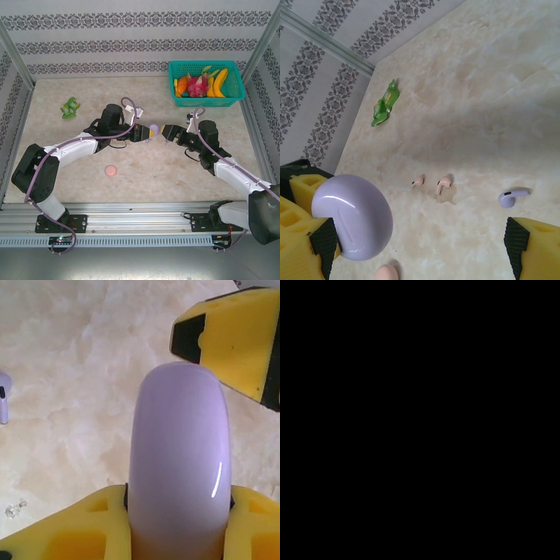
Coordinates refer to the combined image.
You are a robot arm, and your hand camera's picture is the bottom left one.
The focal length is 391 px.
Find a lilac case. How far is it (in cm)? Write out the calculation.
Pixel: (179, 466)
Edge pixels: (129, 474), (230, 474)
Size in the image = 230 - 129 = 101 px
True size ~ 2.0 cm
Depth = focal length * true size / size in the image = 391 * 2.0 / 101 = 7.7 cm
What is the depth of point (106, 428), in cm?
30.4
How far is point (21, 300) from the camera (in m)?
0.293
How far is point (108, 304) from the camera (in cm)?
35.9
